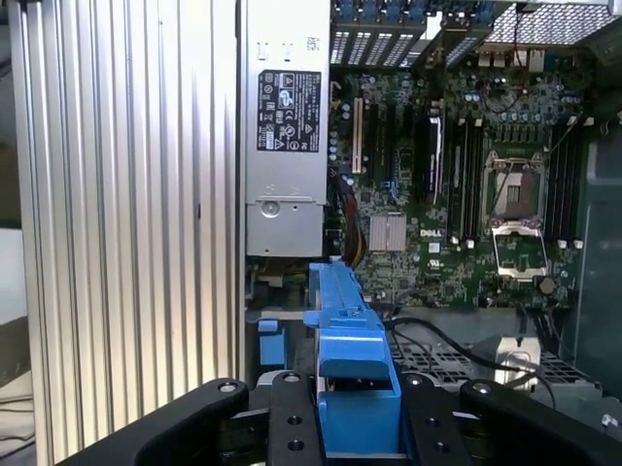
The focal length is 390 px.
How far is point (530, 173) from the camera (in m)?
0.471
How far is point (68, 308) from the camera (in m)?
0.504
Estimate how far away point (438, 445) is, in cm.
8.5
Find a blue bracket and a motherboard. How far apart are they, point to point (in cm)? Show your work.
Blue bracket: at (360, 419), depth ≈ 10.3 cm
Motherboard: at (461, 160), depth ≈ 46.6 cm
Gap across the image ≈ 22.2 cm
Depth gap = 46.6 − 10.3 = 36.3 cm
Total distance = √(gap across the image² + depth gap²) = √(22.2² + 36.3²) = 42.6 cm
